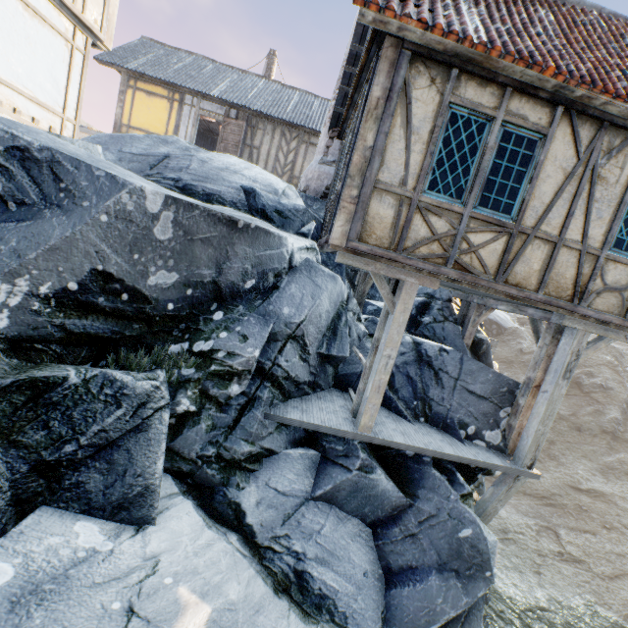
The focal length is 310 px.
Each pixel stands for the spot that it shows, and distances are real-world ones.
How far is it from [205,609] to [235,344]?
3.09m

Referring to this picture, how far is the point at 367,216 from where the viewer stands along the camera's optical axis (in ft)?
16.0

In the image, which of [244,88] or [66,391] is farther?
[244,88]

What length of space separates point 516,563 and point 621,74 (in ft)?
51.9

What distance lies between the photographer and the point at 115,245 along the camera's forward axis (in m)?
3.60

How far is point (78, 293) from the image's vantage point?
11.7ft

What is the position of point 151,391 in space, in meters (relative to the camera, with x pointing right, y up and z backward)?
(-1.98, -0.94, -3.82)

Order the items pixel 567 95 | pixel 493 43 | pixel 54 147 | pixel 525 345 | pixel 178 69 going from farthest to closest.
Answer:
pixel 525 345 > pixel 178 69 > pixel 567 95 > pixel 493 43 > pixel 54 147

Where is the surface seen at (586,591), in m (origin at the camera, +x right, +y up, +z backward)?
(9.91, -10.09, -11.43)

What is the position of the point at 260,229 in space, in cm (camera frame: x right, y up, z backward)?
(-85, 135, -500)

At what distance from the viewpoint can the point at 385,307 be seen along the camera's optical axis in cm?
590

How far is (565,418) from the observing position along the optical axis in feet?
68.9

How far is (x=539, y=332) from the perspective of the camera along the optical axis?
21.2 feet

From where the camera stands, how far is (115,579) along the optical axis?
303 cm

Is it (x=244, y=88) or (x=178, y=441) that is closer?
(x=178, y=441)

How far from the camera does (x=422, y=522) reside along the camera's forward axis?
5.70 metres

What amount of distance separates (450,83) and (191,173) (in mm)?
4783

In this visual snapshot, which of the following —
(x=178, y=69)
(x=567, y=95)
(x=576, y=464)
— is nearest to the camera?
(x=567, y=95)

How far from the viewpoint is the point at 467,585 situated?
16.7ft

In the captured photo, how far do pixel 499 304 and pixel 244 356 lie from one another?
6.44 metres

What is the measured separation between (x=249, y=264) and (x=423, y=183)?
3.01 metres

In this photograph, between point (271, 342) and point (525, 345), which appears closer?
point (271, 342)

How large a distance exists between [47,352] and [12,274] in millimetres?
1042
